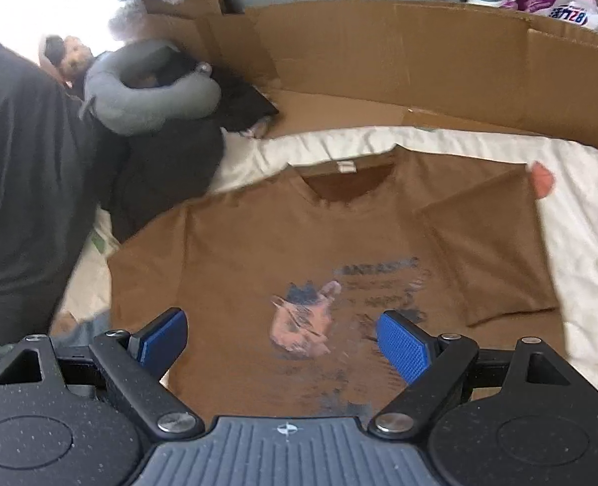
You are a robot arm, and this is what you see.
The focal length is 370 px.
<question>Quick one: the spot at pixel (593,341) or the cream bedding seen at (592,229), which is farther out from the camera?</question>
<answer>cream bedding seen at (592,229)</answer>
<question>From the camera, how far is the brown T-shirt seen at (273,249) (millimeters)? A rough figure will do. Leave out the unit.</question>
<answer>564</answer>
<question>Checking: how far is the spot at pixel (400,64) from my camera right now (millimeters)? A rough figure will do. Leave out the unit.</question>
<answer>578</answer>
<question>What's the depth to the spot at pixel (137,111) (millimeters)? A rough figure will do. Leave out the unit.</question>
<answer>601</answer>
